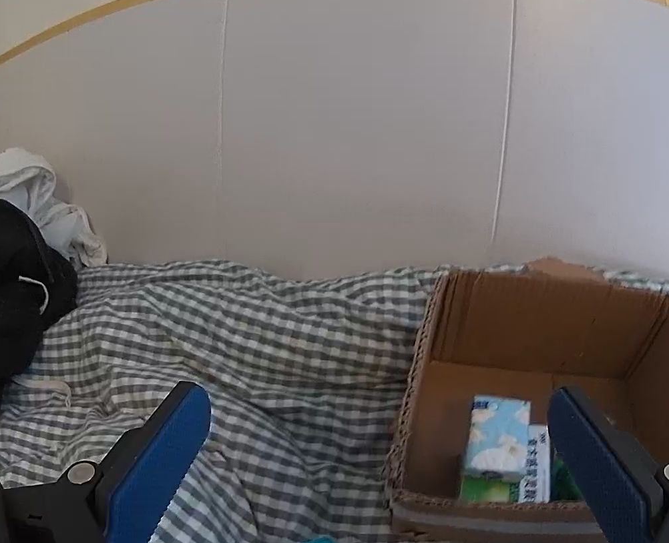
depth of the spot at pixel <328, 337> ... 463 millimeters
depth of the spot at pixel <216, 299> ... 512 millimeters
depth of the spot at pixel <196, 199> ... 619 millimeters
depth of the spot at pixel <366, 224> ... 551 millimeters
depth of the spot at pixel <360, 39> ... 462 millimeters
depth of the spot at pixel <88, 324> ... 482 millimeters
